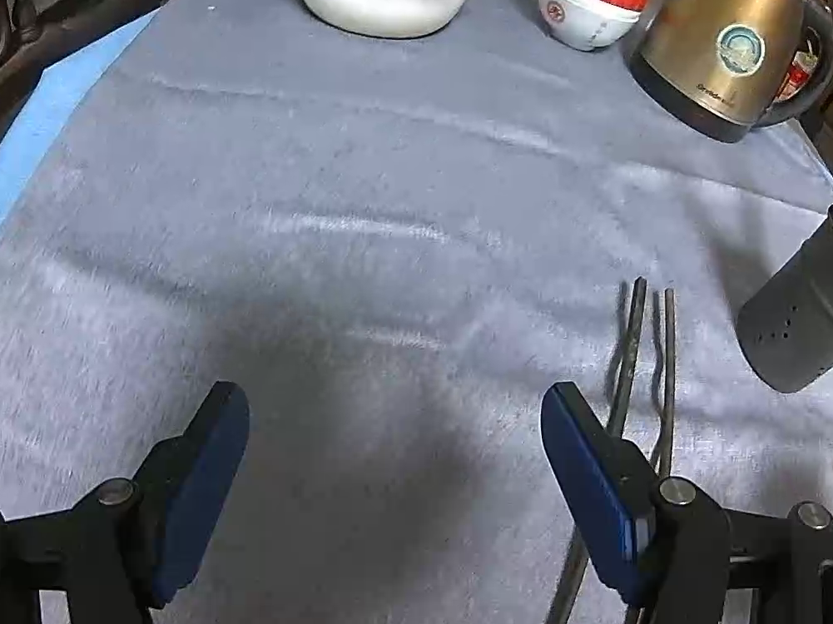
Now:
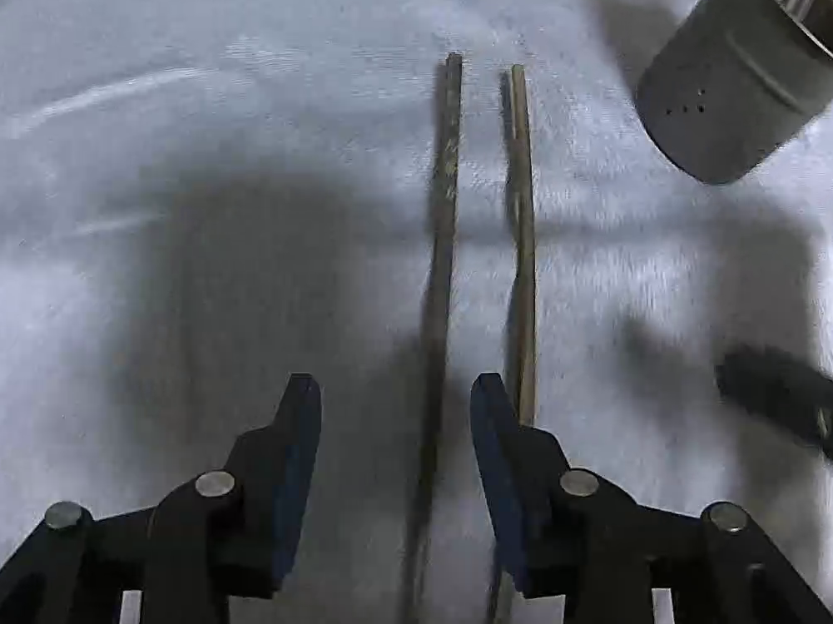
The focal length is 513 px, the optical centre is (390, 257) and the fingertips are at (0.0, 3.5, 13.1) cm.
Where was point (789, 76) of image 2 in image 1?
out of view
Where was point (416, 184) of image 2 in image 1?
[598, 365]
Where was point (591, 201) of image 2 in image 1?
[705, 395]
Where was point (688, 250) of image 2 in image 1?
[764, 436]
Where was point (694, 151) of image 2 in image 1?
[774, 366]
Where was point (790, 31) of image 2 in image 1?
out of view
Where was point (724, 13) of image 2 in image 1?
[811, 265]
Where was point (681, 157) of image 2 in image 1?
[763, 370]
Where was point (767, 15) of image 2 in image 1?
out of view
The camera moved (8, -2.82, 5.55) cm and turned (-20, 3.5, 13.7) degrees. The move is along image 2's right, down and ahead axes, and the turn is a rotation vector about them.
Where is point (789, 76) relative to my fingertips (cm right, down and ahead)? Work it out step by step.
Match in image 1: out of view, so can't triangulate
Depth by eye ≈ 13.4 cm
Right of the camera ≈ 14.4 cm
Down from the camera ≈ -6.5 cm
From the fingertips = (right, down, depth) − fingertips = (14.4, -6.5, 13.4) − (0.0, 3.5, 13.1) = (14.4, -10.0, 0.3) cm
Is that point where the fingertips would close? no
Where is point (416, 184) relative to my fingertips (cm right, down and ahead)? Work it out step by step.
Match in image 1: (598, 365)
Lens distortion: too large to triangulate
Depth by eye ≈ 19.1 cm
Right of the camera = (x − centre x) × depth / focal length = (416 − 390) × 19.1 / 513 = 1.0 cm
Down from the camera = (y − centre y) × depth / focal length = (184 − 257) × 19.1 / 513 = -2.7 cm
From the fingertips = (right, down, depth) − fingertips = (1.0, -2.7, 19.1) − (0.0, 3.5, 13.1) = (1.0, -6.2, 6.0) cm
Is that point where the fingertips would close? no
